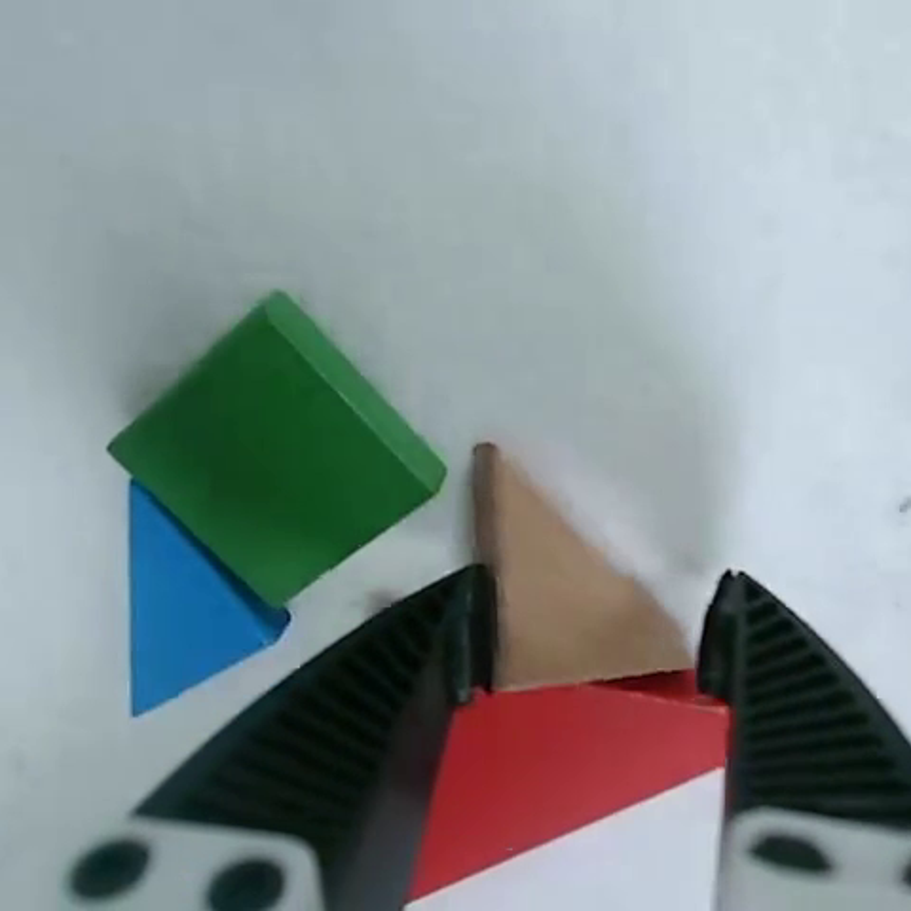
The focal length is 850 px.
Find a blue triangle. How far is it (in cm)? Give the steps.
Pixel: (198, 621)
Opposite edges: (132, 598), (257, 596)
Size in the image = √((257 − 132)² + (598 − 596)²) = 125 px
Physical size ≈ 2.0 cm
Depth = focal length × physical size / size in the image = 850 × 2.0 / 125 = 13.6 cm
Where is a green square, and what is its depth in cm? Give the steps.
Pixel: (274, 450)
Opposite edges: (192, 367), (358, 547)
Size in the image = √((358 − 192)² + (547 − 367)²) = 245 px
Physical size ≈ 3.5 cm
Depth = focal length × physical size / size in the image = 850 × 3.5 / 245 = 12.1 cm
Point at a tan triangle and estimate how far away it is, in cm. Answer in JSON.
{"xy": [577, 621], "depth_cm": 12.8}
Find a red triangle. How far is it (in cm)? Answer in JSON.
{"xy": [539, 763], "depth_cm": 15.1}
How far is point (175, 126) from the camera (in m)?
0.11
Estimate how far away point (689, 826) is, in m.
0.16
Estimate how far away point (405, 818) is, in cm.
9.9
